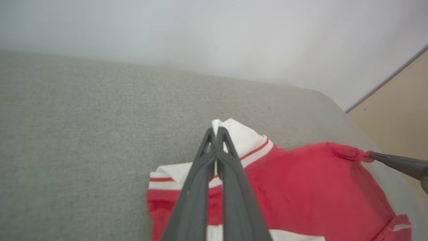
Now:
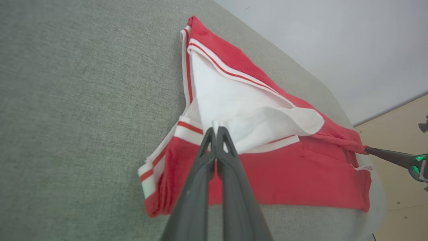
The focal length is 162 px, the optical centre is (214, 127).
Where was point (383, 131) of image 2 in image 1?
[383, 107]
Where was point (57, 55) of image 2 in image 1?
out of view
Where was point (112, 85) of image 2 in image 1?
out of view
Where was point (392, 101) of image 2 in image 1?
[383, 75]
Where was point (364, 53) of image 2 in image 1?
[346, 47]
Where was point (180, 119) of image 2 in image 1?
out of view
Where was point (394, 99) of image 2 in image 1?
[384, 73]
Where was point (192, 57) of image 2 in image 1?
out of view
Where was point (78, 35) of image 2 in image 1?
out of view
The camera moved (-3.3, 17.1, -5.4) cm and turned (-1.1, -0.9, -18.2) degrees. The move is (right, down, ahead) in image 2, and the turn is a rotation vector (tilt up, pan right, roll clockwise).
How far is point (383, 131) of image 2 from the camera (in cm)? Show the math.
Match in image 1: (383, 107)
Lens distortion: too large to triangulate
Estimated depth ≈ 101.7 cm
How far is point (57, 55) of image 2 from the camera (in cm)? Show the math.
Match in image 1: out of view, so can't triangulate
Estimated depth ≈ 10.6 cm
